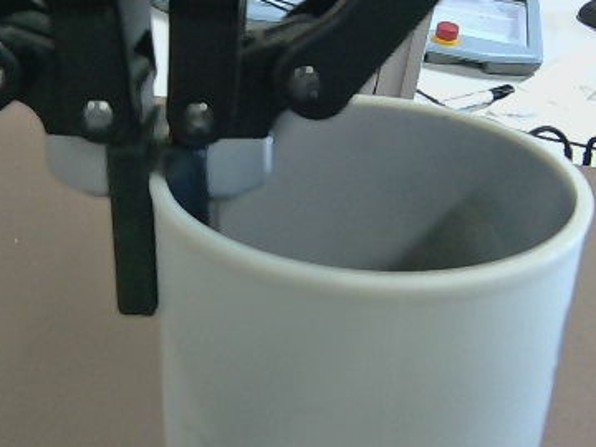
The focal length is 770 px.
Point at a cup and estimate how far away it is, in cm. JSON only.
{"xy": [363, 318], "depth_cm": 12.3}
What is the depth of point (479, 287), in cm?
12.4
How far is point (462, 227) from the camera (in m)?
0.19
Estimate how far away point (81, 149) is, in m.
0.14
